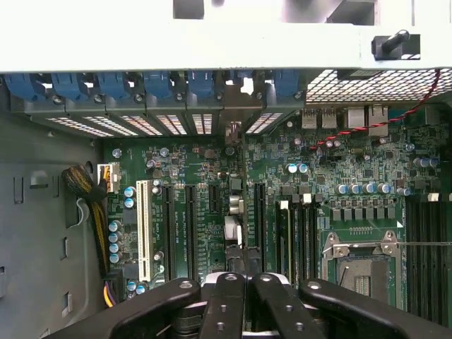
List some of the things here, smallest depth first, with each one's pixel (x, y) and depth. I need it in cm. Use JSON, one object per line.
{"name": "blue plastic clip", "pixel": [71, 86], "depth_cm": 12.6}
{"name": "blue plastic clip", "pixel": [28, 87], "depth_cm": 12.6}
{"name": "blue plastic clip", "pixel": [115, 85], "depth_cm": 12.7}
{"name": "blue plastic clip", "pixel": [158, 84], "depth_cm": 12.9}
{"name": "blue plastic clip", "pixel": [201, 83], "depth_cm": 13.0}
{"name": "blue plastic clip", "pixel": [286, 82], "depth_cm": 13.2}
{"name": "black cable bundle", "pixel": [77, 179], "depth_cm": 17.7}
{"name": "white expansion slot", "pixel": [144, 215], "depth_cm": 23.4}
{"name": "blue cylindrical capacitor", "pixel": [115, 225], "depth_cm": 24.0}
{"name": "blue cylindrical capacitor", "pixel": [129, 192], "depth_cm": 24.0}
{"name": "blue cylindrical capacitor", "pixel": [131, 285], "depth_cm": 24.0}
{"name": "blue cylindrical capacitor", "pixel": [143, 287], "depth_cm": 24.1}
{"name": "black memory slot", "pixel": [214, 195], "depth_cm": 24.4}
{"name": "black memory slot", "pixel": [169, 225], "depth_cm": 24.5}
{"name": "black memory slot", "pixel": [190, 191], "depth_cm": 24.5}
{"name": "black memory slot", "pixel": [260, 229], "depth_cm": 24.9}
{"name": "black memory slot", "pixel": [311, 212], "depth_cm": 25.1}
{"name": "black memory slot", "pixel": [303, 239], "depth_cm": 25.2}
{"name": "green motherboard", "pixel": [340, 212], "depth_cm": 25.3}
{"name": "black memory slot", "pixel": [426, 222], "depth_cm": 25.8}

